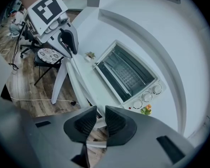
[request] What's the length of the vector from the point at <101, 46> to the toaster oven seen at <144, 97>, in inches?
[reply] 33.4 in
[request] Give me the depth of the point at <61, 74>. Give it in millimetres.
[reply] 334 mm
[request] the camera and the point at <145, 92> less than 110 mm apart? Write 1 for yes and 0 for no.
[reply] 0
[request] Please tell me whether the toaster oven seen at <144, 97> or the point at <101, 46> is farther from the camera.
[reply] the point at <101, 46>
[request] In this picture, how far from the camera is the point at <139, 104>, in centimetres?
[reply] 24.9 cm
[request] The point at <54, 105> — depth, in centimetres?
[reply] 56.7 cm
